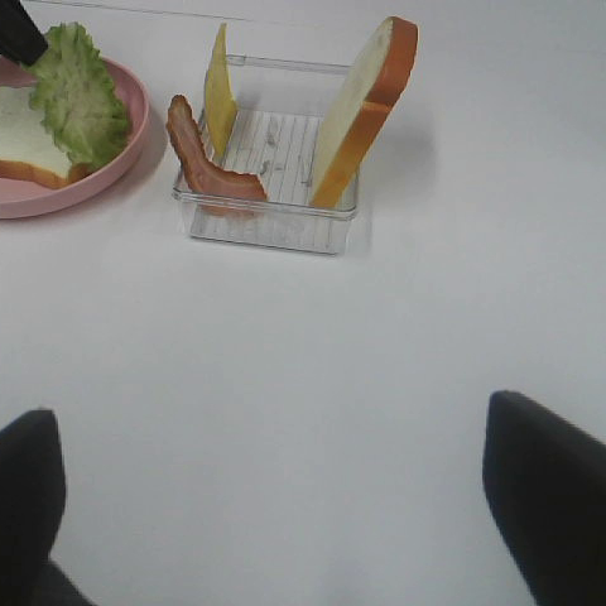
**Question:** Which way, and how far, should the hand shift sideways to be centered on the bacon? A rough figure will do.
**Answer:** Left 33 millimeters

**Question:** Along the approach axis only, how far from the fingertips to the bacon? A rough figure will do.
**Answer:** ~362 millimeters

